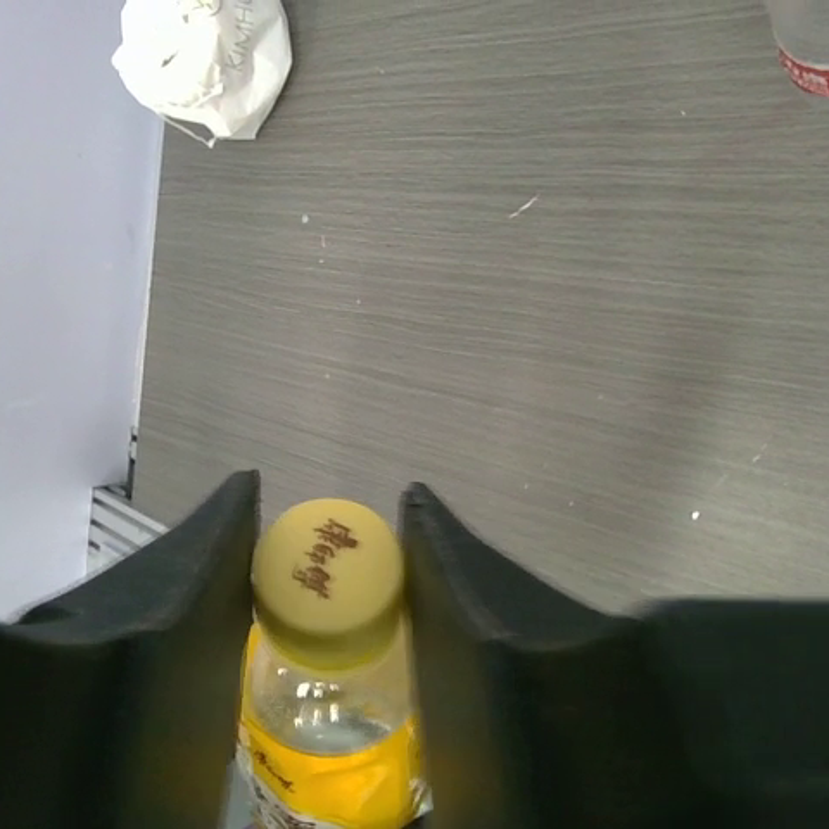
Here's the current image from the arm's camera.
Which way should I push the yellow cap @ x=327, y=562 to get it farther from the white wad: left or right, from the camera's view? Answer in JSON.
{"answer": "right"}
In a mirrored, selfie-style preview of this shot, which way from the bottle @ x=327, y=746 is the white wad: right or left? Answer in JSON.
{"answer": "right"}
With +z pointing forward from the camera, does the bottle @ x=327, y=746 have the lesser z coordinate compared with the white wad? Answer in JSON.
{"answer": "yes"}
